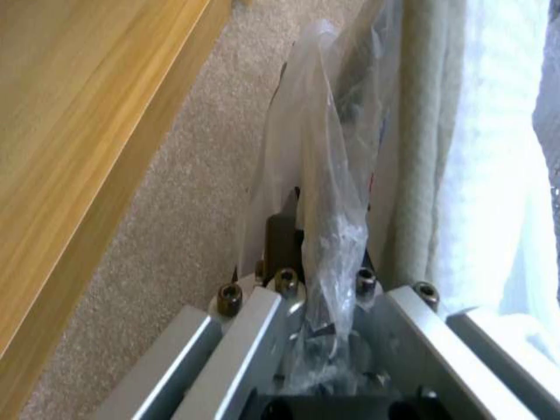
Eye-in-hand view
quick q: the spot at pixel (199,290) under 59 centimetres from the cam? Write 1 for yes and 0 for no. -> 1
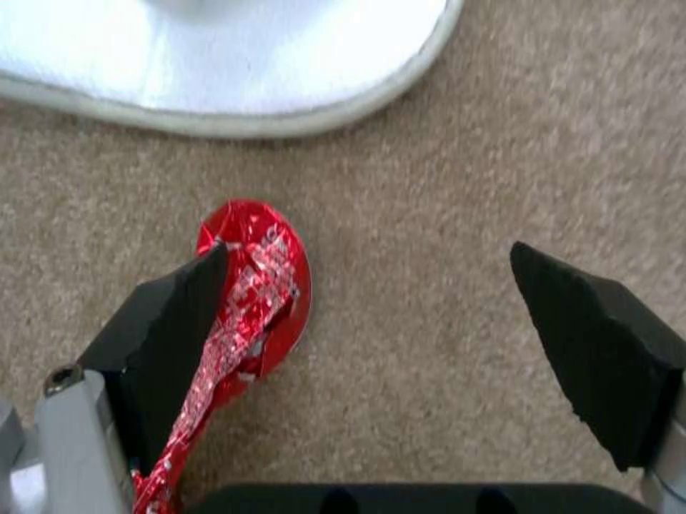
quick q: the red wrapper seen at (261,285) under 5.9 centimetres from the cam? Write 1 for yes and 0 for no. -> 0
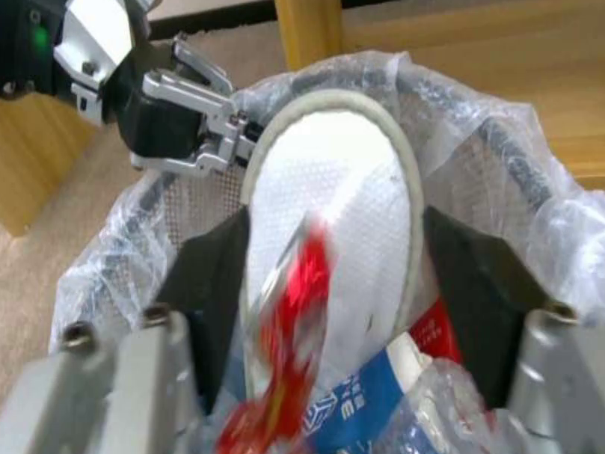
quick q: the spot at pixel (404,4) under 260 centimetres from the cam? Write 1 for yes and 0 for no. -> 1
